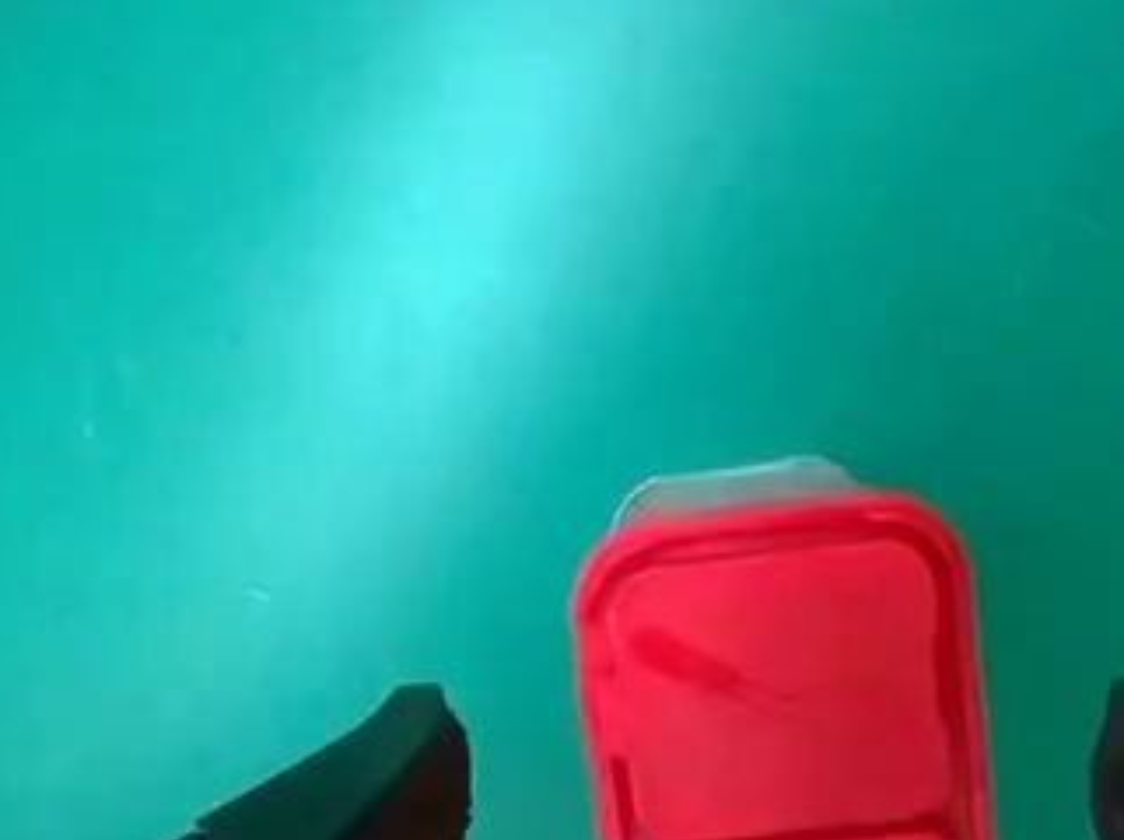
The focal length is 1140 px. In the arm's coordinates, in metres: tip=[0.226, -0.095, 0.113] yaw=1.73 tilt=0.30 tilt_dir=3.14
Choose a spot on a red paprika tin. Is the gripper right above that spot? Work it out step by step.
Red paprika tin: pixel (789, 775)
Where the gripper would land: (741, 689)
Gap right in the picture ≈ 0.006 m
Gap up in the picture ≈ -0.010 m
Picture right, in the arm's axes = (cos(yaw), sin(yaw)) = (cos(1.73), sin(1.73)) = (-0.159, 0.987)
Picture up, in the arm's axes = (-sin(yaw), cos(yaw)) = (-0.987, -0.159)
Move = gap right × picture right + gap up × picture up = 0.006 × (-0.159, 0.987) + (-0.010) × (-0.987, -0.159) = (0.009, 0.008) m
Target = tip + move = (0.226, -0.095) + (0.009, 0.008) = (0.235, -0.087) m
Distance to move = √(0.009² + 0.008²) = 0.012 m
Lined up (within 0.02 m)? 0.012 < 0.02, so yes
